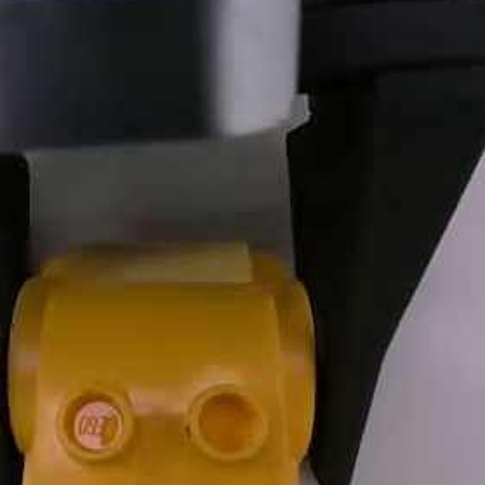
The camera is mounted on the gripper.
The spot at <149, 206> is zero centimetres above the tabletop.
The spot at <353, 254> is five centimetres above the tabletop.
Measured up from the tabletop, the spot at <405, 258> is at five centimetres.
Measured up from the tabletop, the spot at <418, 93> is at seven centimetres.
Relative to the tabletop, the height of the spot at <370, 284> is five centimetres.
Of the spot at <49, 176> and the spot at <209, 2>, the spot at <209, 2> is higher.
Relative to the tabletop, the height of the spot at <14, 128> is ten centimetres.
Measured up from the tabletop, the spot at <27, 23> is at eleven centimetres.
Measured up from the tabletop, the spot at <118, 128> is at ten centimetres.
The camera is fifteen centimetres above the tabletop.
